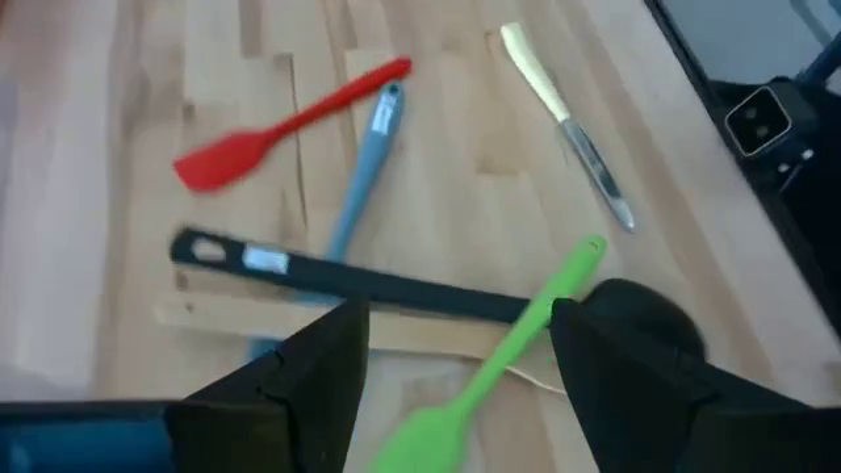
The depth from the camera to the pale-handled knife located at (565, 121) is 36.1 cm.
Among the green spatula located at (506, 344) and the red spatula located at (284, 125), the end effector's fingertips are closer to the green spatula.
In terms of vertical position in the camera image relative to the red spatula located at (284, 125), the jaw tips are further down.
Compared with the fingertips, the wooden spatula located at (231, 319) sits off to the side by 11.9 cm left.
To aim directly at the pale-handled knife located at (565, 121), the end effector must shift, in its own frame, up.
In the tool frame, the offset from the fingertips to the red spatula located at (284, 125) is 11.9 cm left, 2.7 cm up and 24.3 cm forward.
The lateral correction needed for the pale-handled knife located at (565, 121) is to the right.
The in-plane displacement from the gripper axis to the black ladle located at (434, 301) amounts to 0.4 cm left and 7.1 cm down.
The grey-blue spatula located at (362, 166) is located 22.0 cm from the end effector's fingertips.
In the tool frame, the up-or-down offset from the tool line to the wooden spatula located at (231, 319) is 6.8 cm down.
